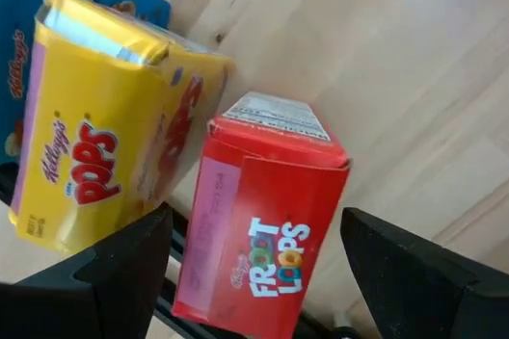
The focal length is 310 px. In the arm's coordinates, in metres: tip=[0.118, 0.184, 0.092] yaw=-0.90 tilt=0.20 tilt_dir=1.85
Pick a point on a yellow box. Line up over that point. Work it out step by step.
Yellow box: at (116, 107)
Spot straight below the gripper: (261, 223)
Gap right in the image ≈ -0.038 m
Gap up in the image ≈ 0.042 m
Image right, in the arm's axes = (cos(yaw), sin(yaw)) = (cos(-0.90), sin(-0.90)) = (0.622, -0.783)
Image up, in the arm's axes = (-sin(yaw), cos(yaw)) = (0.783, 0.622)
Move = gap right × image right + gap up × image up = -0.038 × (0.622, -0.783) + 0.042 × (0.783, 0.622) = (0.009, 0.056) m
Goal = tip + move = (0.118, 0.184) + (0.009, 0.056) = (0.127, 0.240) m
Length of the move = √(0.009² + 0.056²) = 0.057 m
Lined up before the move (within 0.02 m)? 0.057 ≥ 0.02, so no
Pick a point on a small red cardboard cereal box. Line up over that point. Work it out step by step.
Small red cardboard cereal box: at (276, 162)
Spot straight below the gripper: (261, 223)
Gap right in the image ≈ 0.006 m
Gap up in the image ≈ 0.026 m
Image right, in the arm's axes = (cos(yaw), sin(yaw)) = (cos(-0.90), sin(-0.90)) = (0.622, -0.783)
Image up, in the arm's axes = (-sin(yaw), cos(yaw)) = (0.783, 0.622)
Move = gap right × image right + gap up × image up = 0.006 × (0.622, -0.783) + 0.026 × (0.783, 0.622) = (0.024, 0.011) m
Goal = tip + move = (0.118, 0.184) + (0.024, 0.011) = (0.142, 0.195) m
Length of the move = √(0.024² + 0.011²) = 0.026 m
Lined up before the move (within 0.02 m)? 0.026 ≥ 0.02, so no
